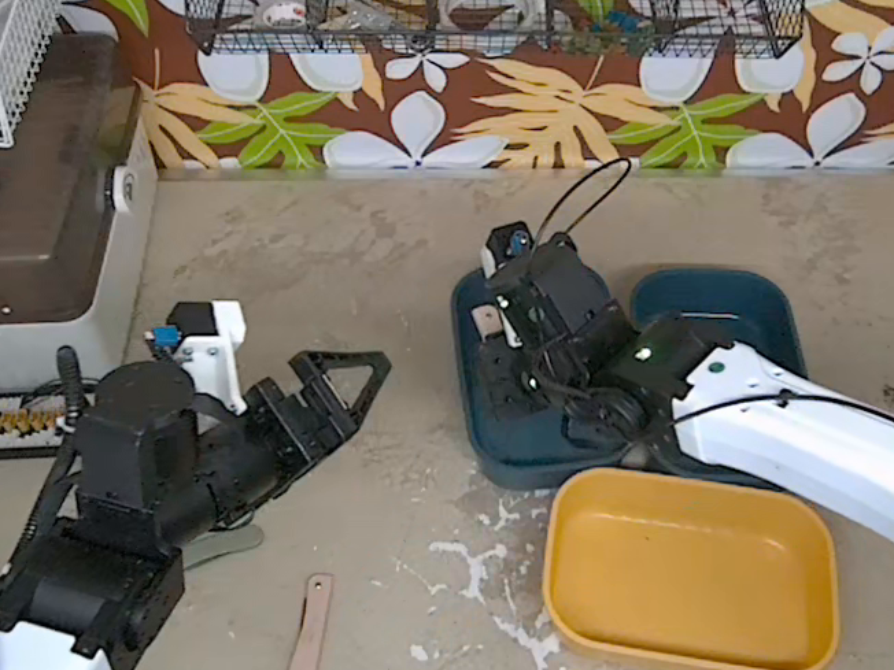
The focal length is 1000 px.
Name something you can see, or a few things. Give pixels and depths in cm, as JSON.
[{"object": "yellow storage box", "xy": [724, 578], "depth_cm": 89.9}]
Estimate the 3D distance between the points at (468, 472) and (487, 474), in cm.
1.9
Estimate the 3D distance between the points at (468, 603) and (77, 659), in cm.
43.9
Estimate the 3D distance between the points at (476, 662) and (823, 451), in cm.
44.1
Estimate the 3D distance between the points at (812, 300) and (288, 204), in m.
0.613
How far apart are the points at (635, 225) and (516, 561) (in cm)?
44.7
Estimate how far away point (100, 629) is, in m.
0.531
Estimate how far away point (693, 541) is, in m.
0.927
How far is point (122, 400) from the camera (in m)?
0.574
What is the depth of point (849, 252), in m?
1.161
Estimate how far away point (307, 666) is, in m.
0.854
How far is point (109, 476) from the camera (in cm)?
56.2
